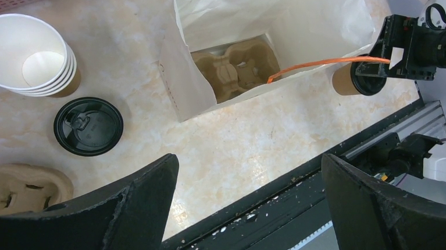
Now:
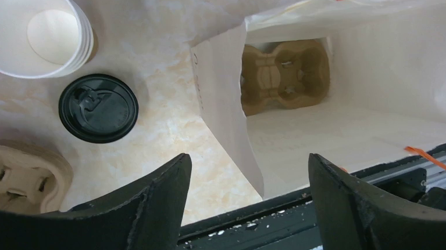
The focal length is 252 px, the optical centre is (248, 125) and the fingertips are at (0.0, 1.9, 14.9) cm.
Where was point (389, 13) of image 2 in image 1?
out of view
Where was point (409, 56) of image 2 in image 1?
[317, 15]
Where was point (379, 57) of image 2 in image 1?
[301, 28]
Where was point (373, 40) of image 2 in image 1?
[293, 18]
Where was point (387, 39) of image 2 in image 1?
[301, 11]
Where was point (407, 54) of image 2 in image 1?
[316, 15]
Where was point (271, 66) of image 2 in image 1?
[227, 64]
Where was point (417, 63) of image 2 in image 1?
[323, 17]
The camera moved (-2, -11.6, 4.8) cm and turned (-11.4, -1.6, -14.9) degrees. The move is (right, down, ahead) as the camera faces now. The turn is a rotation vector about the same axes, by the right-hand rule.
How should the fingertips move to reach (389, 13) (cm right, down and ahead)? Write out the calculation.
Same point in image 1: out of view, so can't triangulate
Estimated depth ≈ 27.3 cm
Right of the camera ≈ 15.4 cm
Down from the camera ≈ -12.4 cm
Offset = (right, down, depth) − fingertips = (15.4, -12.4, 27.3) − (0.0, 1.9, 14.9) = (15.4, -14.3, 12.4) cm
Between the fingers? no
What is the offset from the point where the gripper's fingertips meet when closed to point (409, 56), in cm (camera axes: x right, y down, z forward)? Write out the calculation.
Same point in image 1: (317, 15)
Lens distortion: small
With the camera's turn undone = (317, 15) rotated by (11.4, 1.6, 14.9) degrees = (369, -26)
Shift in y = -26 − 56 = -82 px
Pixels from centre = -26 − 125 = -151 px
Depth = (focal length × move down − pixels from centre × move ahead) ÷ shift = (252 × (-11.6) − (-151) × 4.8) ÷ (-82) = (-2923.2 − (-724.8)) ÷ (-82) = -2198.4 ÷ (-82) = 26.8 cm
Right of the camera ≈ 17.3 cm
Down from the camera ≈ -7.5 cm
Offset = (right, down, depth) − fingertips = (17.3, -7.5, 26.8) − (0.0, 1.9, 14.9) = (17.3, -9.4, 11.9) cm
Between the fingers? no
